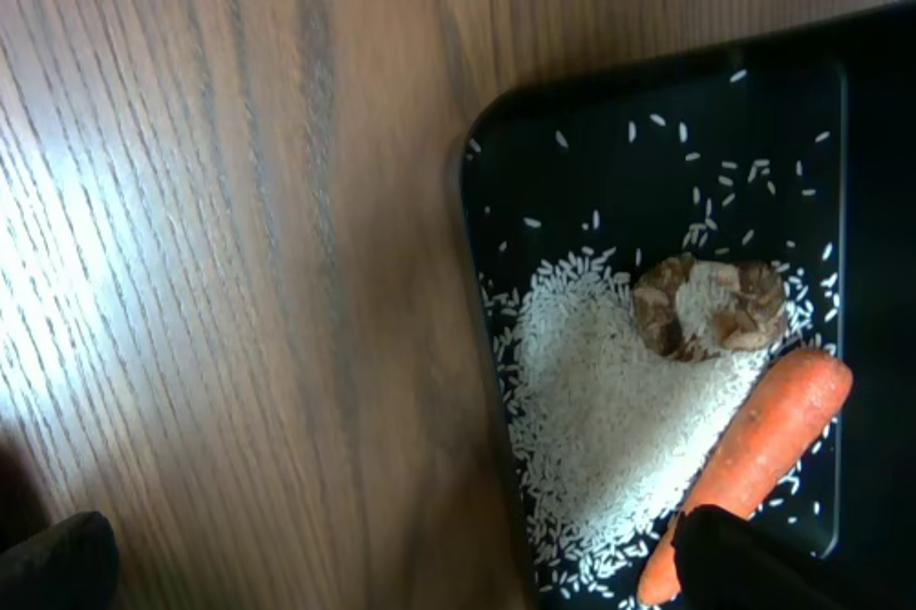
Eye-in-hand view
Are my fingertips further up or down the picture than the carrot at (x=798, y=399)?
In the picture, the fingertips appear further down.
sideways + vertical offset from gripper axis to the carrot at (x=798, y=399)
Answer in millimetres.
You'd move 163 mm to the right and 59 mm down.
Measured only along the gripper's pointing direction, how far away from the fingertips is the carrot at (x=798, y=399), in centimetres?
13.2 cm along the approach axis.
